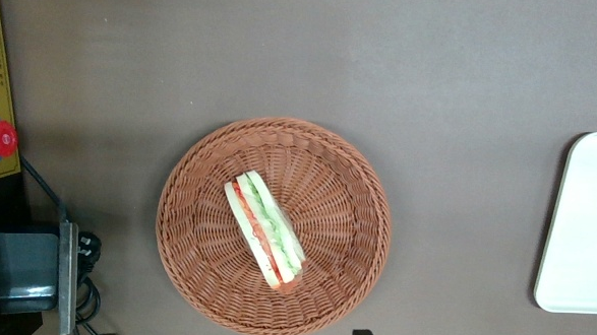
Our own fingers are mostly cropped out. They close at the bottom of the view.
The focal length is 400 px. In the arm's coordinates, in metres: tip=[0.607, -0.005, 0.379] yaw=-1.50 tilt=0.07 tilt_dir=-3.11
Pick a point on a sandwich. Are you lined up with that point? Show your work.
Sandwich: pixel (265, 231)
Going straight down, the gripper lands at: (279, 180)
Gap right in the picture ≈ -0.014 m
Gap up in the picture ≈ -0.046 m
Picture right, in the arm's axes = (cos(yaw), sin(yaw)) = (cos(-1.50), sin(-1.50)) = (0.071, -0.997)
Picture up, in the arm's axes = (-sin(yaw), cos(yaw)) = (0.997, 0.071)
Move = gap right × picture right + gap up × picture up = -0.014 × (0.071, -0.997) + (-0.046) × (0.997, 0.071) = (-0.047, 0.011) m
New position = tip + move = (0.607, -0.005) + (-0.047, 0.011) = (0.560, 0.006) m
Length of the move = √((-0.047)² + 0.011²) = 0.048 m
Lined up (within 0.02 m)? 0.048 ≥ 0.02, so no
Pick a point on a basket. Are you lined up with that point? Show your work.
Basket: pixel (195, 260)
Going straight down, the gripper lands at: (279, 180)
Gap right in the picture ≈ -0.116 m
Gap up in the picture ≈ -0.108 m
Picture right, in the arm's axes = (cos(yaw), sin(yaw)) = (cos(-1.50), sin(-1.50)) = (0.071, -0.997)
Picture up, in the arm's axes = (-sin(yaw), cos(yaw)) = (0.997, 0.071)
Move = gap right × picture right + gap up × picture up = -0.116 × (0.071, -0.997) + (-0.108) × (0.997, 0.071) = (-0.116, 0.108) m
New position = tip + move = (0.607, -0.005) + (-0.116, 0.108) = (0.491, 0.103) m
Length of the move = √((-0.116)² + 0.108²) = 0.158 m
Lined up (within 0.02 m)? 0.158 ≥ 0.02, so no
